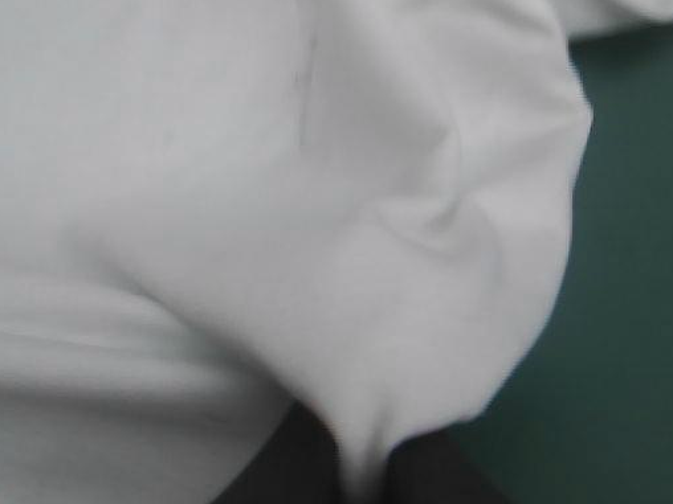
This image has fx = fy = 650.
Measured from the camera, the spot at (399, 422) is 3.8 in away.
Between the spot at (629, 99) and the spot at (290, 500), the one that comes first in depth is the spot at (290, 500).
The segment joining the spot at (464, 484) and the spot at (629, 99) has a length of 7.0 in.
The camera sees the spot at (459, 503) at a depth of 3.0 in.
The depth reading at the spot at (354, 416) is 3.9 in.
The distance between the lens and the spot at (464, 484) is 3.2 in.
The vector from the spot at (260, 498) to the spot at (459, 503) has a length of 0.9 in.
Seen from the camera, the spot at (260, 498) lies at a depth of 3.0 in.
